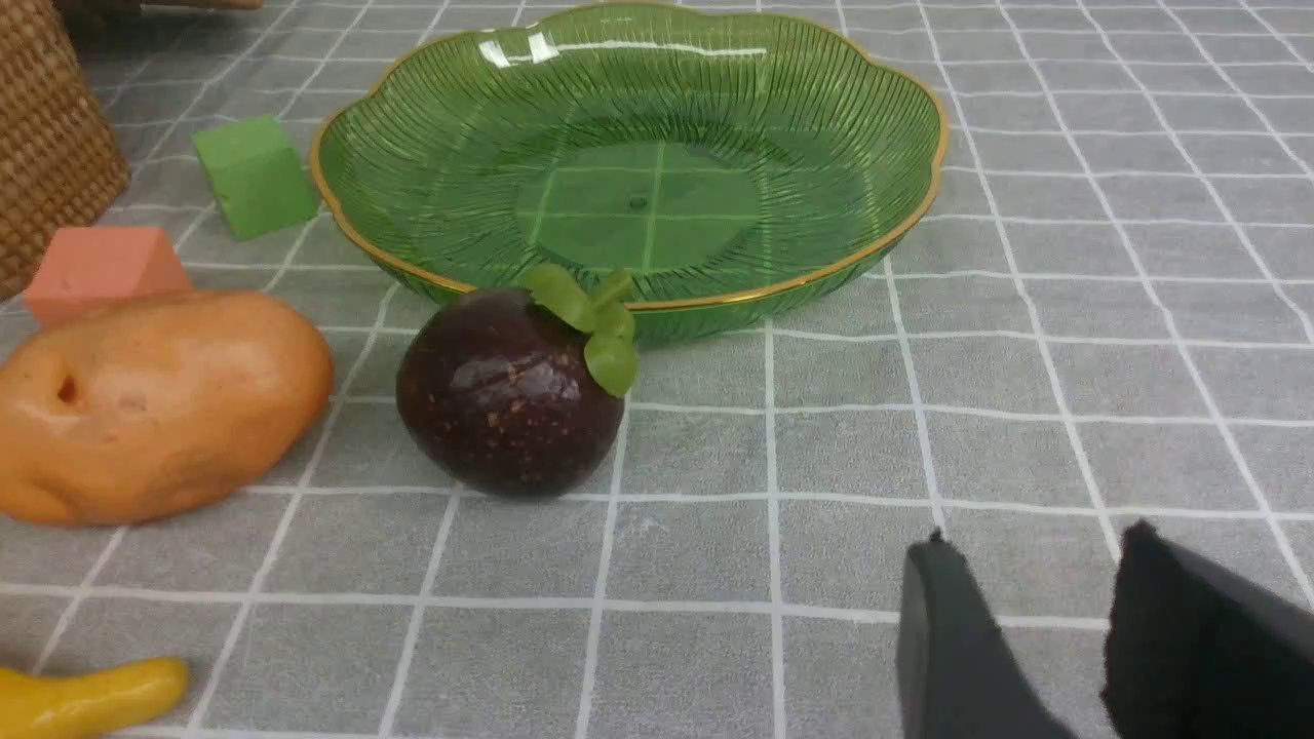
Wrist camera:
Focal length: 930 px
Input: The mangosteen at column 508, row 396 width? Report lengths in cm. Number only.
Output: 6.6
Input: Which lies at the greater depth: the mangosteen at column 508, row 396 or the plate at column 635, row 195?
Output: plate
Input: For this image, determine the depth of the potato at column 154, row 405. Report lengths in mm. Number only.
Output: 249
